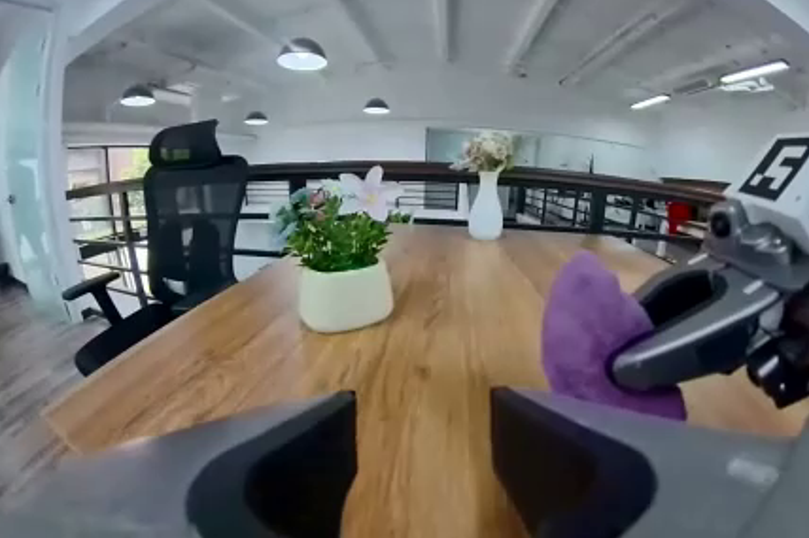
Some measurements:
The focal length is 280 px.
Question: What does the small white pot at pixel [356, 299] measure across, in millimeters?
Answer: 73 mm.

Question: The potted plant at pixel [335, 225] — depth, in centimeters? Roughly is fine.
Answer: 32 cm.

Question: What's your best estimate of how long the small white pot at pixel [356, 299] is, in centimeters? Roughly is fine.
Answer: 12 cm.

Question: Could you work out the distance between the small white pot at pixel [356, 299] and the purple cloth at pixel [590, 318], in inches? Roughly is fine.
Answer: 11 in.

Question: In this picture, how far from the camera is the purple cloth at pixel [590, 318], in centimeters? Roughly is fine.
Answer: 15 cm.

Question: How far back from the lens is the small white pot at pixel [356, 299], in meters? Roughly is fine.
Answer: 0.35 m.

